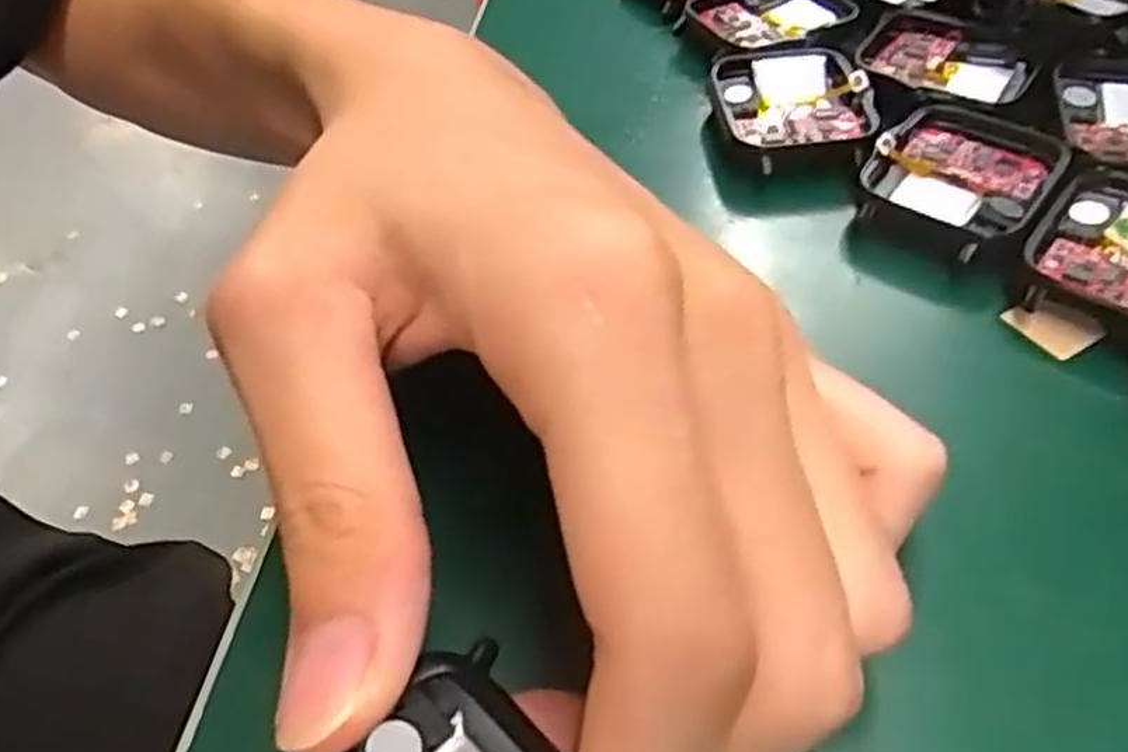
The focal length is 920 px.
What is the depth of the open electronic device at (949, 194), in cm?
21.3
